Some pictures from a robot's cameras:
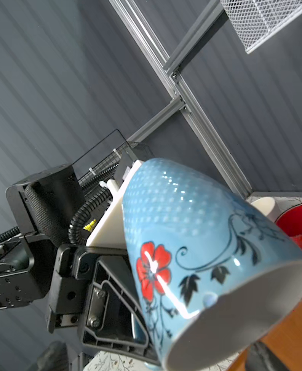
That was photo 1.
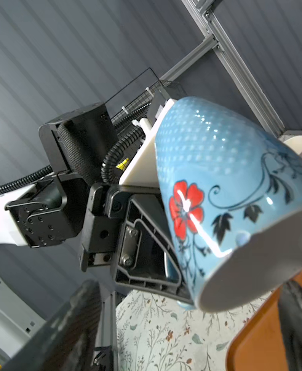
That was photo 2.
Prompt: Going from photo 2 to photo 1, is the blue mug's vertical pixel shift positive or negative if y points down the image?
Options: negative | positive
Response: positive

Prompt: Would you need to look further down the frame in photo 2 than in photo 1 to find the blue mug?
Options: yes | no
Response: no

